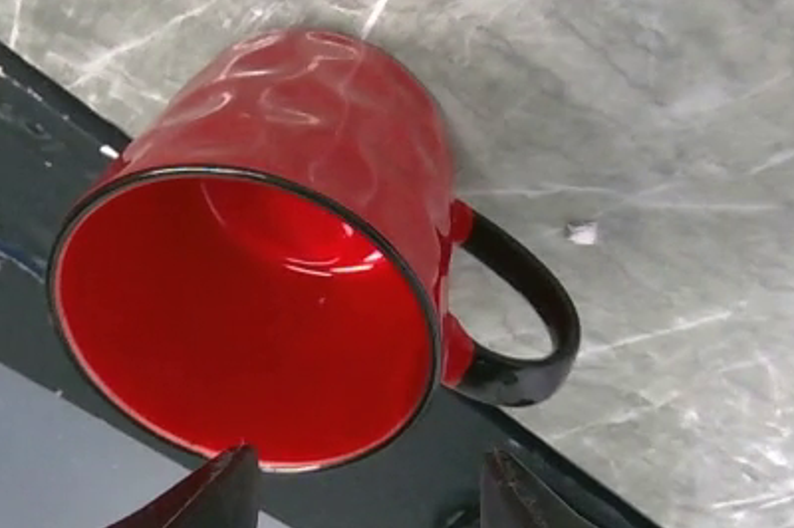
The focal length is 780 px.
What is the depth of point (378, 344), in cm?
21.1
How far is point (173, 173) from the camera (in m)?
0.147
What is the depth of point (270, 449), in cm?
20.2
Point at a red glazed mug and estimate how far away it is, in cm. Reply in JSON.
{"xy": [247, 282], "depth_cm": 23.4}
